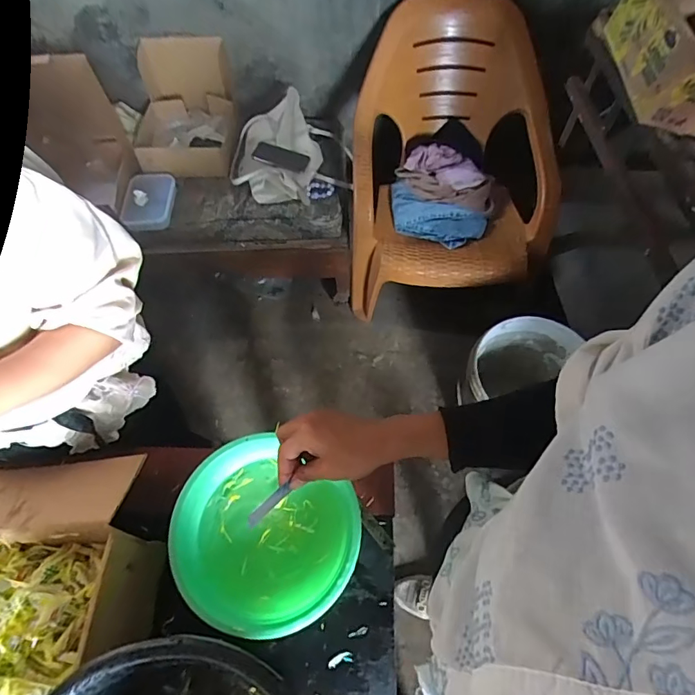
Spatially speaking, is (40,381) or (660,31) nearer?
(40,381)

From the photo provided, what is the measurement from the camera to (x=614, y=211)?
1.33m

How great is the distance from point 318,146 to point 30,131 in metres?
0.81

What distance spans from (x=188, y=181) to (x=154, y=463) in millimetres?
958

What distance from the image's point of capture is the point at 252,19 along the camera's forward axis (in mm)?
1257

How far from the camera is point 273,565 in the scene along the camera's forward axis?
0.60 meters

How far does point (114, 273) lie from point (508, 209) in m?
1.21

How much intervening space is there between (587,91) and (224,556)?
1.35 metres

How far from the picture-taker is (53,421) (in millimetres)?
589

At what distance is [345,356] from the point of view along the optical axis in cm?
151.5

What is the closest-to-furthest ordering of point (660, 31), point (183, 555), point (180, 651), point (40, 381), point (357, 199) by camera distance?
1. point (180, 651)
2. point (40, 381)
3. point (183, 555)
4. point (660, 31)
5. point (357, 199)

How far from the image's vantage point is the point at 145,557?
57.2cm

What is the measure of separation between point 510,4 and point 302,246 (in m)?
0.86

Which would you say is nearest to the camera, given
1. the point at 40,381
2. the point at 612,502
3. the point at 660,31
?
the point at 612,502

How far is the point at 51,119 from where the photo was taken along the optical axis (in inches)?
48.33

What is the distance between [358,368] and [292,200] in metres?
0.56

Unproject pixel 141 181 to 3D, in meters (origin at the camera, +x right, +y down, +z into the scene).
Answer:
(-0.580, -0.468, 1.290)

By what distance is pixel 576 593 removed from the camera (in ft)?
0.69

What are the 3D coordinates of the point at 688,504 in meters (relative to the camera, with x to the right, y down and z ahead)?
(0.139, 0.064, 0.187)

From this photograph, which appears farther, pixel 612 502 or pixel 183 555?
pixel 183 555

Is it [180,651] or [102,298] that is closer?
[180,651]

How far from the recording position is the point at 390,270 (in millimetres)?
1317

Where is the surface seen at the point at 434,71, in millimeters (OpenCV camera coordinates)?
(253, -802, 1331)
